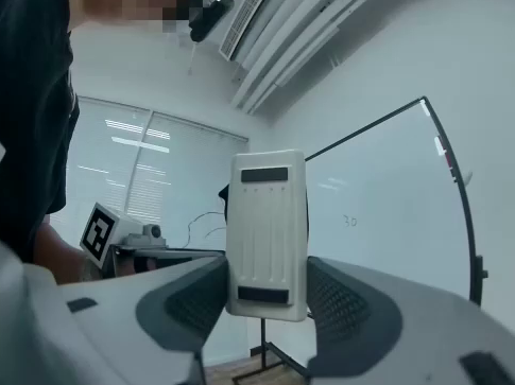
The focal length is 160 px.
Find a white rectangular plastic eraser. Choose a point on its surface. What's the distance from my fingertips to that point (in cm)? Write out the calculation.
Where the fingertips would meet: at (255, 254), depth ~ 10.7 cm
White rectangular plastic eraser: at (268, 187), depth ~ 9.7 cm
Forward = object depth - fingertip depth = 9.7 - 10.7 = -1.0 cm
Right of the fingertips ~ 0.9 cm
Down from the fingertips ~ -4.8 cm
Total distance = sqrt(forward**2 + right**2 + down**2) = sqrt((-1.0)**2 + 0.9**2 + (-4.8)**2) = 5.0 cm
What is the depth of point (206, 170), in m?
1.643
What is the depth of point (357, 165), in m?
0.696
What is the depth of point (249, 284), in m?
0.085
